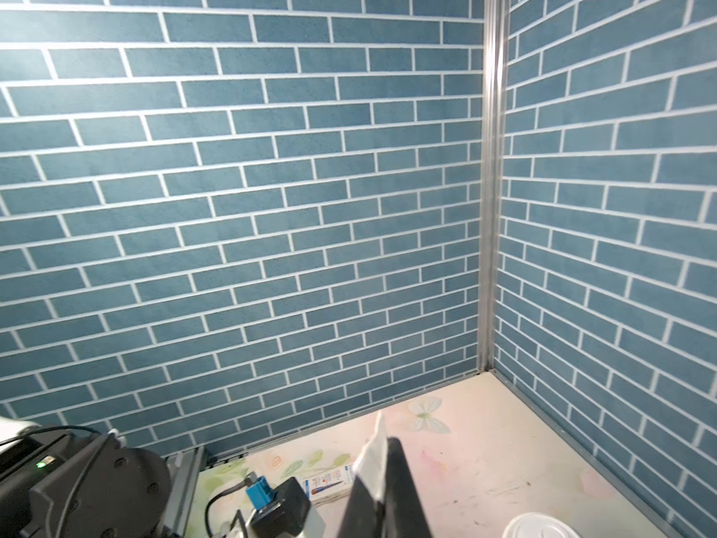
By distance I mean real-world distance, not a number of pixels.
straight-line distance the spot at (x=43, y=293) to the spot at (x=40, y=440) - 0.39 m
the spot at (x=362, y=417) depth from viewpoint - 0.70 m
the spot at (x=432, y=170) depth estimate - 0.65 m
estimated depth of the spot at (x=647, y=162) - 0.40 m
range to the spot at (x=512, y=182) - 0.65 m
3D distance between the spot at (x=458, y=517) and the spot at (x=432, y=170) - 0.61 m
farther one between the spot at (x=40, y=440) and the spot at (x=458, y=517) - The spot at (x=458, y=517)
